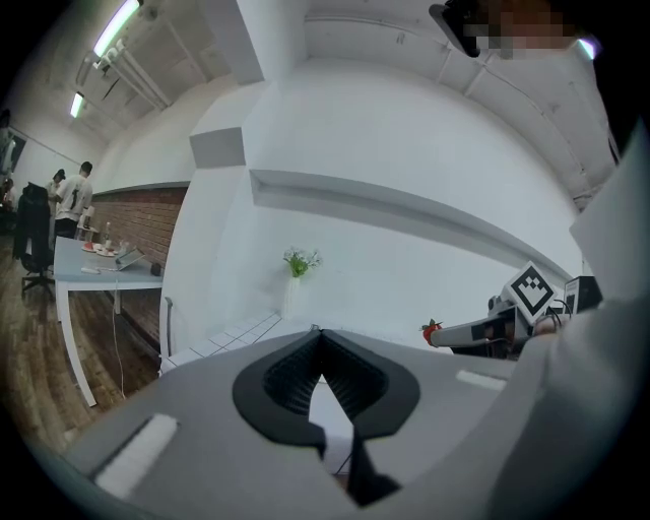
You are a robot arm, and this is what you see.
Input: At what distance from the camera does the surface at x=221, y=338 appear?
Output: Roughly 37.6 cm.
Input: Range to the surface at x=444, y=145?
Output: Around 71.8 cm.
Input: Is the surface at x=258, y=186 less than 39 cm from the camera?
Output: No.
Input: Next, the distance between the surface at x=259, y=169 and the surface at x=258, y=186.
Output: Approximately 15.3 cm.
